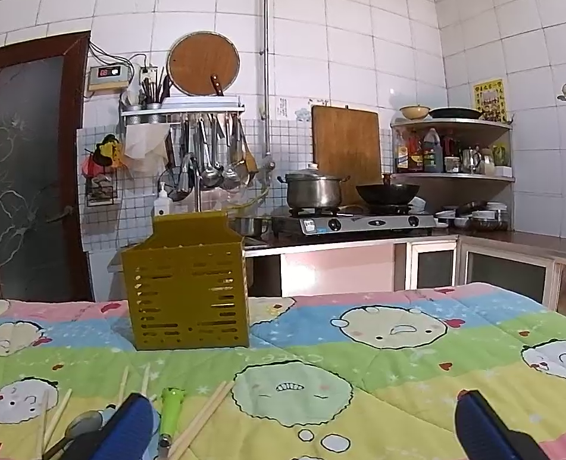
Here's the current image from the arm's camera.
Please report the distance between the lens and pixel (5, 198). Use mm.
1444 millimetres

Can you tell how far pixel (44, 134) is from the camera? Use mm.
1496 millimetres

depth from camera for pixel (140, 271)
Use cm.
42.5 centimetres

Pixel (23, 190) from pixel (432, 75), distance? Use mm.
2586 millimetres

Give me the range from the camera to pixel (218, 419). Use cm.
27.3 centimetres

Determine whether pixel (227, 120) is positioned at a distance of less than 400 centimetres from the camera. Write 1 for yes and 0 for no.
1

